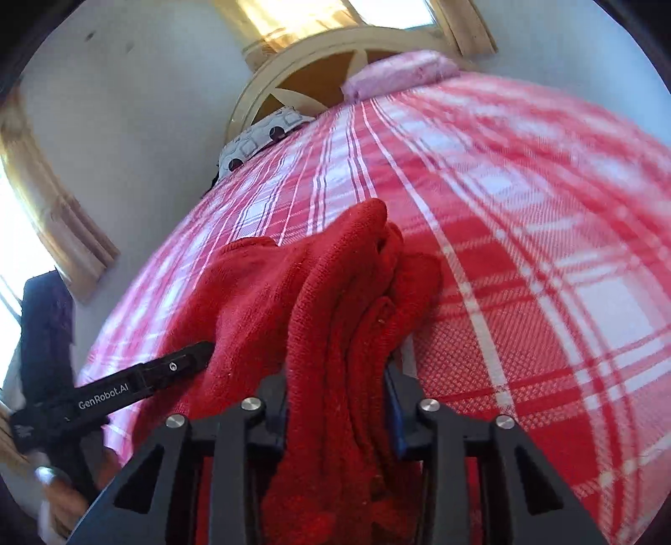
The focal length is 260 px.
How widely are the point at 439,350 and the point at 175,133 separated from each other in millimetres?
2273

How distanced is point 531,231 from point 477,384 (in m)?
0.113

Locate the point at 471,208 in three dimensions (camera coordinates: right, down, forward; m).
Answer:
(0.106, -0.064, 0.179)

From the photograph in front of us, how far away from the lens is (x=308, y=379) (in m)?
0.087

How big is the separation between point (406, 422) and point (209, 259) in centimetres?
39.9

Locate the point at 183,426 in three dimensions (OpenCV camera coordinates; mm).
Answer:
(-47, 42, 60)

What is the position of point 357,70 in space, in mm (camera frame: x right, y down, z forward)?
(118, -1315, 1135)

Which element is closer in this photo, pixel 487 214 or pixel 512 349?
pixel 512 349

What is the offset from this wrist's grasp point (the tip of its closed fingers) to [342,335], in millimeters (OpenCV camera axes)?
(1, -18, -26)

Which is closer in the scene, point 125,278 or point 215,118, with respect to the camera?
point 125,278

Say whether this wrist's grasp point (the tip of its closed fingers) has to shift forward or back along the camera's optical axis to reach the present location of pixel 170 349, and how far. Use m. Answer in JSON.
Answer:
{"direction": "forward", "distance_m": 0.032}

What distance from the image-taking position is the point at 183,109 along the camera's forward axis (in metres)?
1.321

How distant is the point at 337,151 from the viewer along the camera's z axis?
0.477m

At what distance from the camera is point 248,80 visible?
1.204 meters

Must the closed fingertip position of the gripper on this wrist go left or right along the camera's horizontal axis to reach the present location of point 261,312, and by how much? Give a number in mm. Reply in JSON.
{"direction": "left", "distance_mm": 42}

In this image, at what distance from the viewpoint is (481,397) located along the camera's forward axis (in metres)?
0.089

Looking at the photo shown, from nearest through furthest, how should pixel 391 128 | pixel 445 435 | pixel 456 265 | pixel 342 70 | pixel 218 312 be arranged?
pixel 445 435
pixel 456 265
pixel 218 312
pixel 391 128
pixel 342 70

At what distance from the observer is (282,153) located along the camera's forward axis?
30.12 inches

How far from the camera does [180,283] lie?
38.8 centimetres

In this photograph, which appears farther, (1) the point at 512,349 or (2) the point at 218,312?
(2) the point at 218,312

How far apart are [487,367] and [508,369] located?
0.034 feet

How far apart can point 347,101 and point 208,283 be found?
4.491 ft

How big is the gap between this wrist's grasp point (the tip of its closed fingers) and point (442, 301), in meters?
0.064

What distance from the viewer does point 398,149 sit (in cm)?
34.1

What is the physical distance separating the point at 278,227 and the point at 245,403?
29.1 centimetres

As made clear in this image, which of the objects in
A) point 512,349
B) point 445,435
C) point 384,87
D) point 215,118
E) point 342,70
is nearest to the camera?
point 445,435

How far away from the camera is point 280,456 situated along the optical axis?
0.208ft
